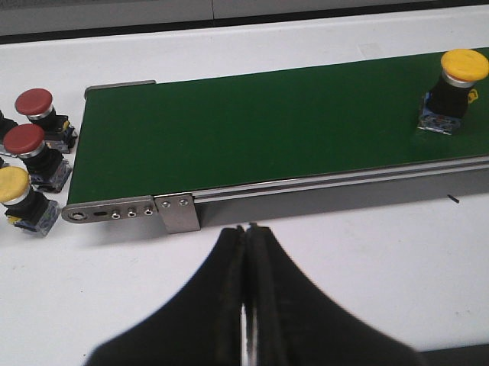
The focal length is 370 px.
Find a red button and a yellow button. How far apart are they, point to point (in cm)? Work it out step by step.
Red button: pixel (33, 102), depth ~ 40.2 cm
Yellow button: pixel (467, 65), depth ~ 32.9 cm
Gap in the image plane ~ 41.9 cm
Depth gap = 40.2 - 32.9 = 7.3 cm
Distance = sqrt(gap in the image plane**2 + depth gap**2) = sqrt(41.9**2 + 7.3**2) = 42.5 cm
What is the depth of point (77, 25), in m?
0.586
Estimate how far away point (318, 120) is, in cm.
38.1
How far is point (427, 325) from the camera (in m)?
0.328
